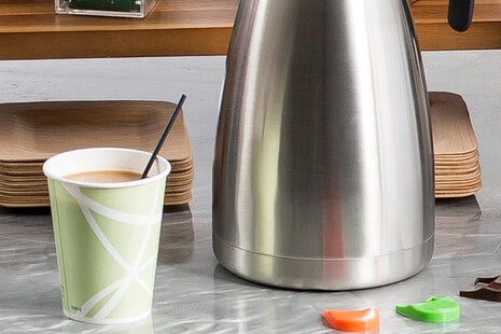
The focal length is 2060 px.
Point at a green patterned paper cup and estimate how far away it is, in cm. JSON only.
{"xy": [106, 234], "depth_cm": 129.7}
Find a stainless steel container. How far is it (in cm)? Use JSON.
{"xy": [326, 82], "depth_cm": 131.5}
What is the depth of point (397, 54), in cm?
133.3
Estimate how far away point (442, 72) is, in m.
1.799
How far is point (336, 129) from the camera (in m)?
1.318
